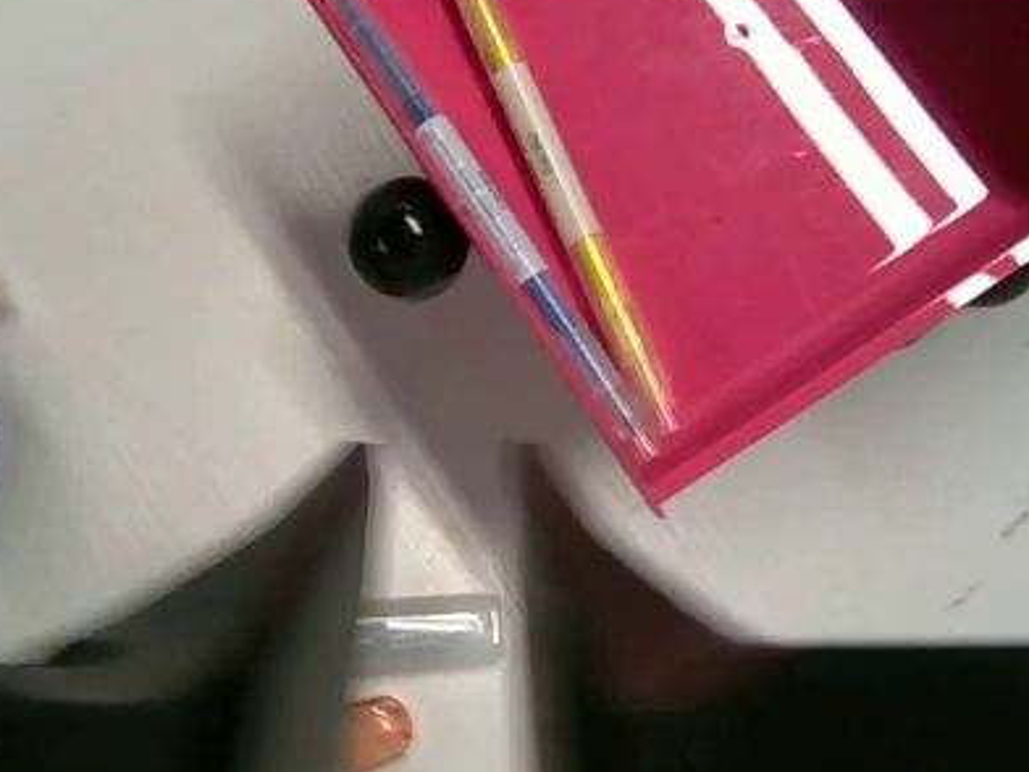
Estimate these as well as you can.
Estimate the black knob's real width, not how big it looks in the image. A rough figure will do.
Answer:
In reality, the black knob is 1 in wide.
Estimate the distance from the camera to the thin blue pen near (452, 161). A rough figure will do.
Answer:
In this image, the depth of the thin blue pen near (452, 161) is roughly 10 in.
